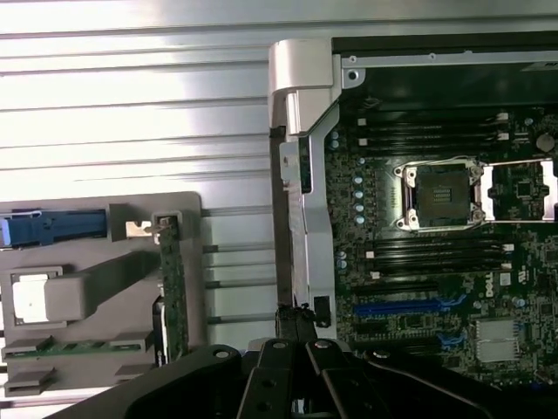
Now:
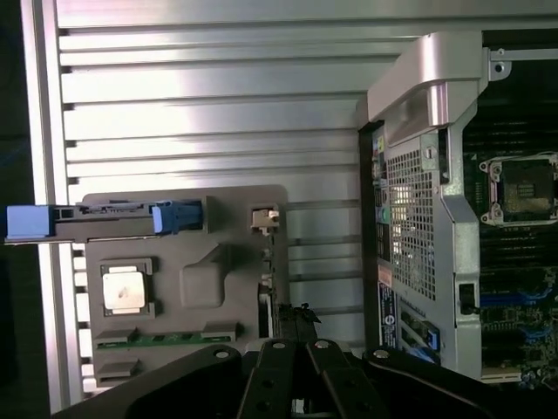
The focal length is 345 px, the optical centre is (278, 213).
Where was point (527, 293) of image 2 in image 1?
[443, 300]
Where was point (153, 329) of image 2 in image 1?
[67, 337]
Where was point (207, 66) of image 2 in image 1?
[124, 73]
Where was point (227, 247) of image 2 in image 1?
[138, 254]
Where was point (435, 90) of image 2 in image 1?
[291, 98]
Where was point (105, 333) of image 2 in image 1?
[18, 342]
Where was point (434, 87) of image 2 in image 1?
[291, 95]
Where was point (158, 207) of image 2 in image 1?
[8, 219]
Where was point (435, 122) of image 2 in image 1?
[292, 131]
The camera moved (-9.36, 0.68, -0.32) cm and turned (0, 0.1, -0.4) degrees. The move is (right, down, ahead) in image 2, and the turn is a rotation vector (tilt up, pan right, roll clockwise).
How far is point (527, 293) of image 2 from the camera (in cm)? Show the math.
Same point in image 1: (443, 300)
Lens distortion: small
With the camera's turn undone = (443, 300) rotated by (0, -0.1, 0.4) degrees = (442, 301)
Shift in x = 442 − 527 = -85 px
Pixels from centre = 442 − 278 = 164 px
Depth = (focal length × move right − pixels from centre × move ahead) ÷ shift = (345 × (-9.36) − 164 × (-0.32)) ÷ (-85) = (-3229.2 − (-52.48)) ÷ (-85) = -3176.72 ÷ (-85) = 37.4 cm
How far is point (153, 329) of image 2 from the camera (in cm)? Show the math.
Same point in image 1: (67, 337)
Lens distortion: small
With the camera's turn undone = (67, 337) rotated by (0, -0.1, 0.4) degrees = (65, 336)
Shift in x = 65 − 153 = -88 px
Pixels from centre = 65 − 278 = -213 px
Depth = (focal length × move right − pixels from centre × move ahead) ÷ shift = (345 × (-9.36) − (-213) × (-0.32)) ÷ (-88) = (-3229.2 − 68.16) ÷ (-88) = -3297.36 ÷ (-88) = 37.5 cm
